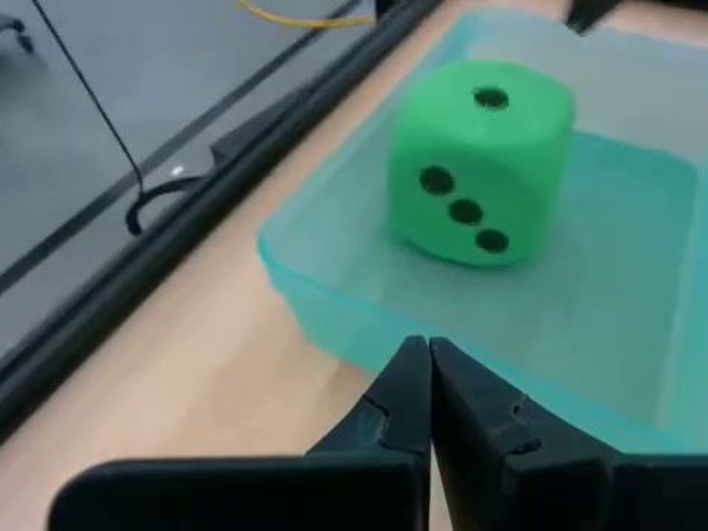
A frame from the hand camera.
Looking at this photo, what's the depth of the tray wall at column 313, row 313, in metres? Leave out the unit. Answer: 0.214
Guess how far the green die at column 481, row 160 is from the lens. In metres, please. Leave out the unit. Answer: 0.201
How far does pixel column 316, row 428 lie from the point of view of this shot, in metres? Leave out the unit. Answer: 0.208
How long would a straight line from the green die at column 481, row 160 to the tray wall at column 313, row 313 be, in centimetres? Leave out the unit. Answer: 9.9
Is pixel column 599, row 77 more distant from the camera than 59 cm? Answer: no
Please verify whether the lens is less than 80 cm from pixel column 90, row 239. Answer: no
